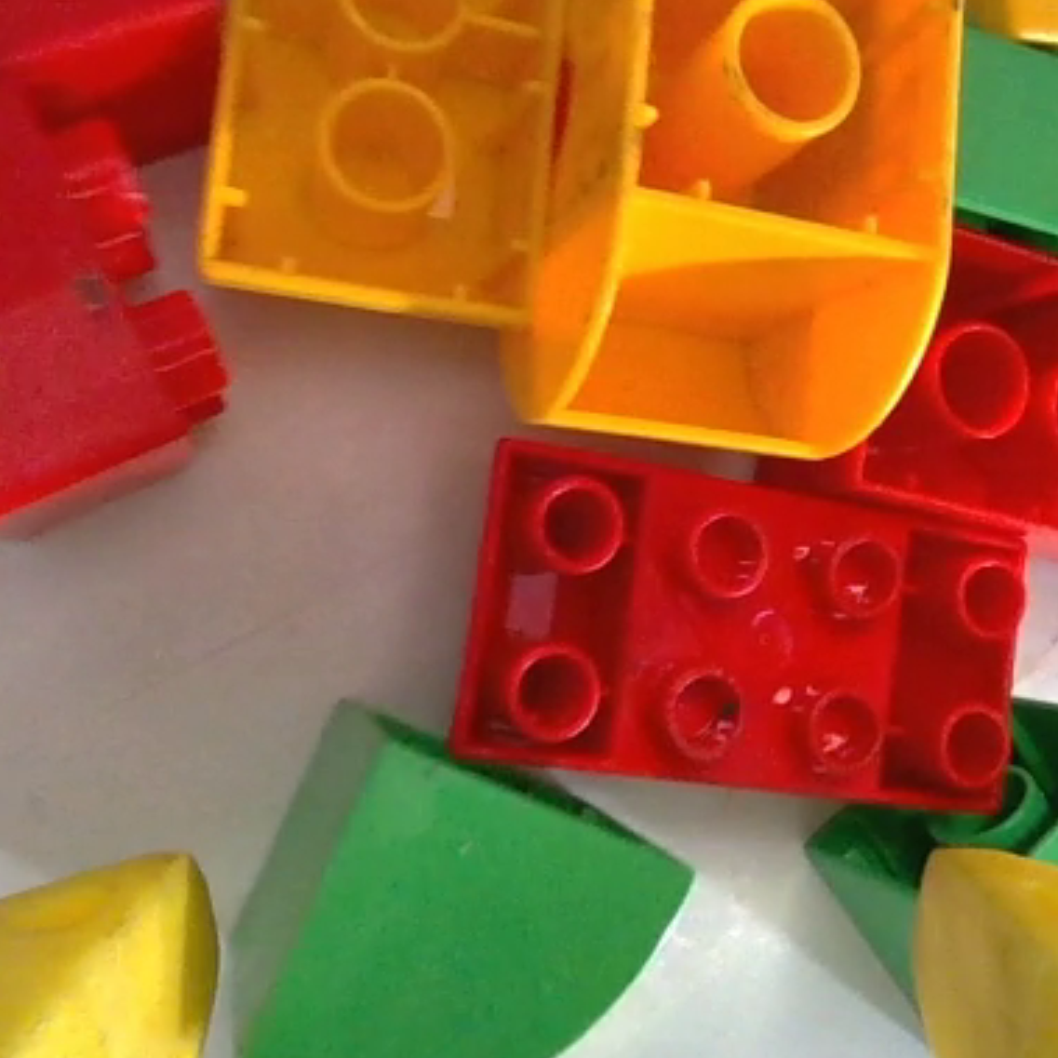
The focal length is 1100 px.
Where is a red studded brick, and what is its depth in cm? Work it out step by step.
Position in the image: (741, 629)
Opposite edges: (724, 786), (767, 488)
Apparent size = sqrt((767 - 724)^2 + (786 - 488)^2) = 301 px
Actual size: about 3.1 cm
Distance = focal length * actual size / apparent size = 1100 * 3.1 / 301 = 11.3 cm
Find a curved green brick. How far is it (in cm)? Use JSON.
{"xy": [445, 939], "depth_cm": 9.2}
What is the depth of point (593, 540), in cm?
10.8
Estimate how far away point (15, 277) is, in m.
0.085
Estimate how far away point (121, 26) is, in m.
0.088
